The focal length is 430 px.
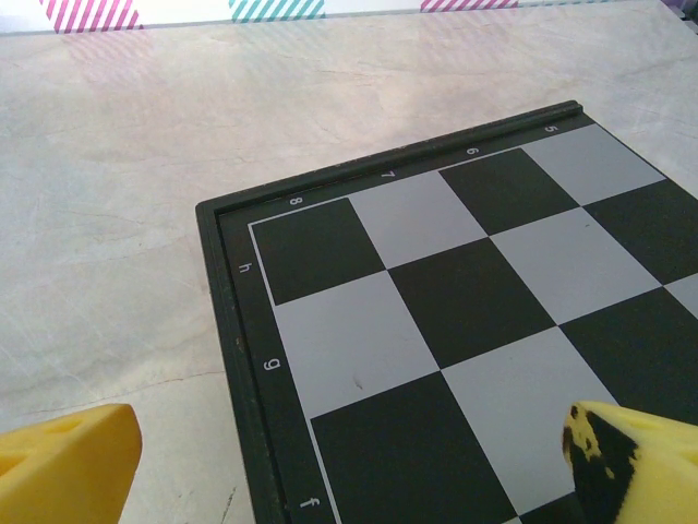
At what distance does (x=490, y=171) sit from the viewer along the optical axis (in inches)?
6.98

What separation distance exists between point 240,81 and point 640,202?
0.270 metres

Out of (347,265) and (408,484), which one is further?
(347,265)

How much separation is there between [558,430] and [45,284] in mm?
227

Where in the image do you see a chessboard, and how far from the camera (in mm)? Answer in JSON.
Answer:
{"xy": [436, 329], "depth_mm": 134}

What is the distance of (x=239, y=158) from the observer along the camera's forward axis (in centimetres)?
25.9

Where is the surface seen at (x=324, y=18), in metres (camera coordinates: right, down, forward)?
(-0.018, -0.223, 0.387)

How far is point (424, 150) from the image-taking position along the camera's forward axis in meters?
0.185

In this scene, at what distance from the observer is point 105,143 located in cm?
27.8

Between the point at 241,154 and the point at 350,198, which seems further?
the point at 241,154

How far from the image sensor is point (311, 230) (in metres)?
0.163

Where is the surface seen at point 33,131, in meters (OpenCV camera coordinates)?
(-0.214, -0.091, 0.293)

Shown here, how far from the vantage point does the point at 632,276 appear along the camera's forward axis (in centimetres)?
14.1

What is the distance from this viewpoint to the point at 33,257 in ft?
0.720

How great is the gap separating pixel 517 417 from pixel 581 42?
0.324 meters

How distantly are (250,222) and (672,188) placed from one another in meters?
0.165

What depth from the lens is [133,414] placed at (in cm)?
9.2

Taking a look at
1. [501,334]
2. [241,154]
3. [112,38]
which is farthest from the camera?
[112,38]
